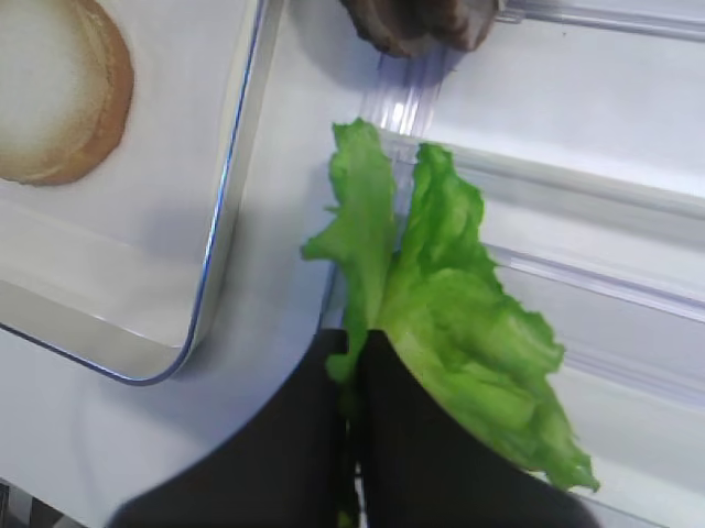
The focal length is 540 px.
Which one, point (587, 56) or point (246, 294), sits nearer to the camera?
point (587, 56)

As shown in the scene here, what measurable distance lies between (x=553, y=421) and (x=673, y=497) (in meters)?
0.102

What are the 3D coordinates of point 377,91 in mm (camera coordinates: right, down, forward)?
(8, -60, 207)

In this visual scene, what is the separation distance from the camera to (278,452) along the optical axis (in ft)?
0.230

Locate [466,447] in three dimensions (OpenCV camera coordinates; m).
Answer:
(0.015, 0.027, 0.072)

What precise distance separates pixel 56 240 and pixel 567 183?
0.754ft

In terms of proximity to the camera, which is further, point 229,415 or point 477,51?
point 229,415

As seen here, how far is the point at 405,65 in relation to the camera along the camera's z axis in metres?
0.202

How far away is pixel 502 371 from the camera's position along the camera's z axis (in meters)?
0.114

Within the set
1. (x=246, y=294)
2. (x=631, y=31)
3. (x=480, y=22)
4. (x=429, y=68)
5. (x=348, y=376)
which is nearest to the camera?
(x=348, y=376)

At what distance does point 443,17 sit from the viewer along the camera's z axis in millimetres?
138

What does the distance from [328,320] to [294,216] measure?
45 millimetres

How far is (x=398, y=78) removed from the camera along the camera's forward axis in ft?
0.667

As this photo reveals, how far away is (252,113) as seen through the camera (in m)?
0.222

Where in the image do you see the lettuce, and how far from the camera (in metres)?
[452,319], 0.121 metres

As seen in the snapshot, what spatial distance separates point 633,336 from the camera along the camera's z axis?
0.593 feet

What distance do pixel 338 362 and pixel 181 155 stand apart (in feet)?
0.536

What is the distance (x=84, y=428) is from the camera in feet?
0.864
